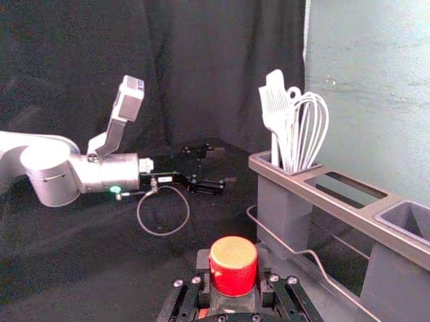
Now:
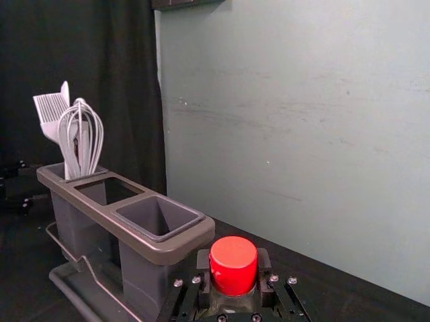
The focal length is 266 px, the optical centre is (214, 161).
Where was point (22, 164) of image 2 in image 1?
[208, 146]
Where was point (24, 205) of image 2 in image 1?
[221, 186]
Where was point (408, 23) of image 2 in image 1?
out of view
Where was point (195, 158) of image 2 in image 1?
[339, 143]
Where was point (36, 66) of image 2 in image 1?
[195, 52]
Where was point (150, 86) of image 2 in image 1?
[295, 65]
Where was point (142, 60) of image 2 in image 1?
[288, 37]
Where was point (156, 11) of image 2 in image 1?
out of view
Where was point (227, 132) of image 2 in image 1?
[387, 116]
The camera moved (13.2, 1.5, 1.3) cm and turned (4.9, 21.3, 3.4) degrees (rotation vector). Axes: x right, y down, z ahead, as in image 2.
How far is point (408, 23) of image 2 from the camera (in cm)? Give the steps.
Match in image 1: out of view, so can't triangulate
Depth ≈ 51.3 cm
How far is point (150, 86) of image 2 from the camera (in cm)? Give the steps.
Match in image 1: (295, 65)
Lens distortion: small
With the camera's turn undone = (295, 65) rotated by (-4.9, -21.3, -3.4) degrees = (188, 92)
Shift in x = 188 - 150 = 38 px
Pixels from centre = 188 - 214 = -26 px
Depth = (focal length · move right - pixels from centre · move ahead) / shift = (266 · 13.2 - (-26) · 1.3) / 38 = (3511.2 - (-33.8)) / 38 = 3545 / 38 = 93.3 cm
